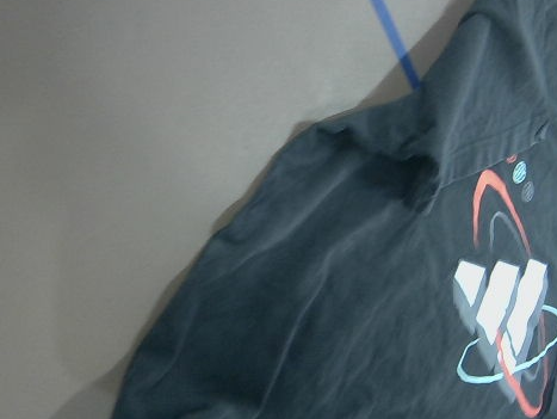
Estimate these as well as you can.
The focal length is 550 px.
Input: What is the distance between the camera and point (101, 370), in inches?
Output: 10.6 inches, roughly.
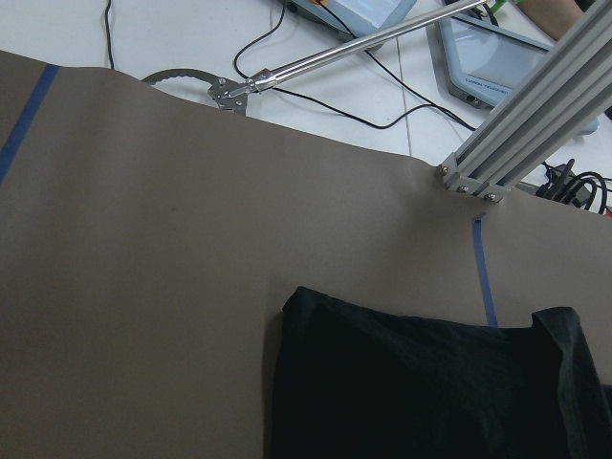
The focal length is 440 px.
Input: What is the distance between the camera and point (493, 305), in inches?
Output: 15.6 inches, roughly.
